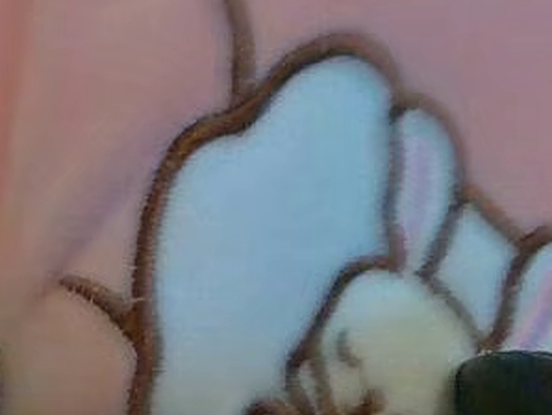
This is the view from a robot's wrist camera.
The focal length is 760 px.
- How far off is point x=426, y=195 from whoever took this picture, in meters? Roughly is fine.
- About 0.11 m.
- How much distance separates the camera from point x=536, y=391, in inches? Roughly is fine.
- It's about 3 in away.
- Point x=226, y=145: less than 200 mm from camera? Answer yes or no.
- yes
